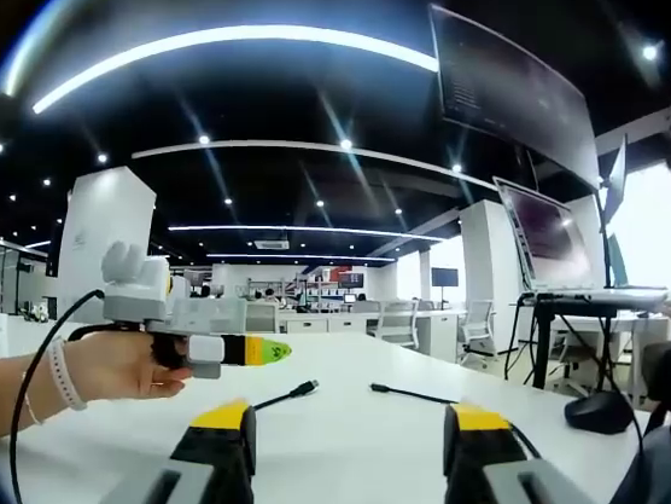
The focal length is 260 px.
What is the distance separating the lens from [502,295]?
3.31 metres

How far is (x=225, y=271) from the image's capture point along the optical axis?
5211mm

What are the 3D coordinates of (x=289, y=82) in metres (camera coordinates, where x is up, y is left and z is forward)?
(1.710, 0.474, 2.105)

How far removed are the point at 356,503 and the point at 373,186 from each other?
4.33 meters

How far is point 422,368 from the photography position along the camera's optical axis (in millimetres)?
466

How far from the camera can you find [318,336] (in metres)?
1.04

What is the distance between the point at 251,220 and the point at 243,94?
131.97 inches

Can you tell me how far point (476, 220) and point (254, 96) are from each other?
12.246ft

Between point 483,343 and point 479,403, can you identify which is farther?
point 483,343

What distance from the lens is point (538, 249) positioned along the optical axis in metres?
0.36

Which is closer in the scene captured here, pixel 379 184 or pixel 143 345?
pixel 143 345

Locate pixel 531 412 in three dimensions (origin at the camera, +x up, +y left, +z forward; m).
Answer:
(-0.180, -0.232, 0.185)

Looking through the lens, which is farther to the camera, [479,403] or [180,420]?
[479,403]

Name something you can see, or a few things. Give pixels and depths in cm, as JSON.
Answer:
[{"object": "raised laptop", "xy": [549, 237], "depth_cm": 38.4}]

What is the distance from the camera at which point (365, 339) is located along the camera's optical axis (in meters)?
0.92

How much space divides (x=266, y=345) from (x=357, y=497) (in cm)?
15.1

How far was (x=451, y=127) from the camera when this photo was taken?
2.62 m

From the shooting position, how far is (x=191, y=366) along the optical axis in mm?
183
